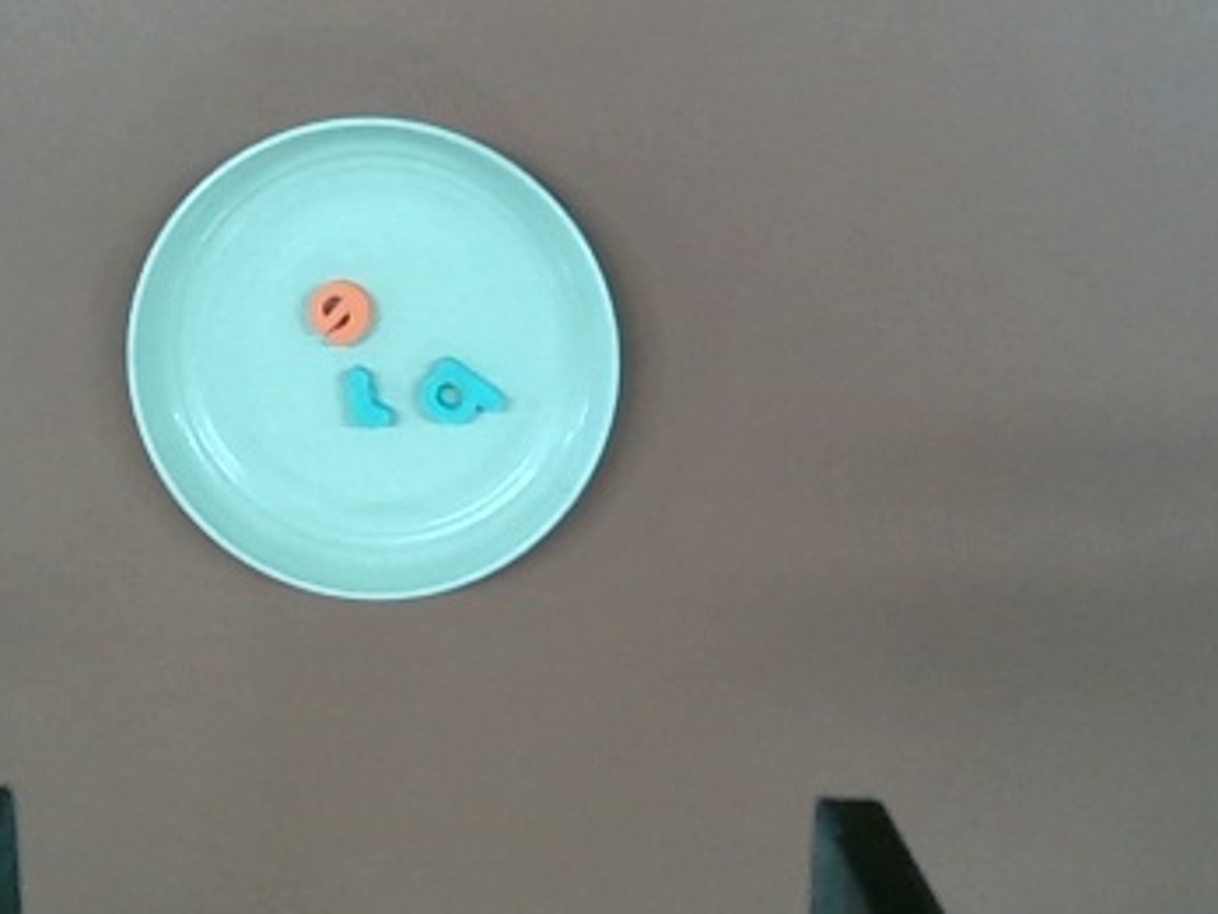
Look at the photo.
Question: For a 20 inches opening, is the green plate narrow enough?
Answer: Yes

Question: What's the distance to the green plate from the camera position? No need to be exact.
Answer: 22 inches

